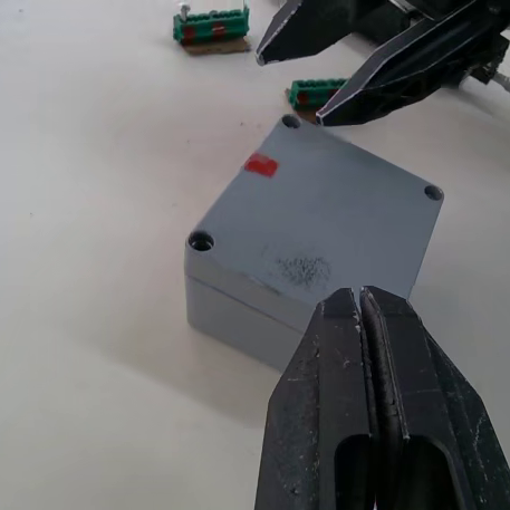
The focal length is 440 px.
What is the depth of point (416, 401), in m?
0.061
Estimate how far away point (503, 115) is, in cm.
31.9
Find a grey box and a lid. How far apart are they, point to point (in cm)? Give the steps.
Grey box: at (232, 311), depth: about 15.4 cm
Lid: at (334, 217), depth: about 15.7 cm
Offset in the image plane: about 4.9 cm
Depth offset = 15.7 - 15.4 = 0.3 cm
Total distance = sqrt(offset in the image plane^2 + depth offset^2) = sqrt(4.9^2 + 0.3^2) = 4.9 cm
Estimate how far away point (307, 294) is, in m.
0.137
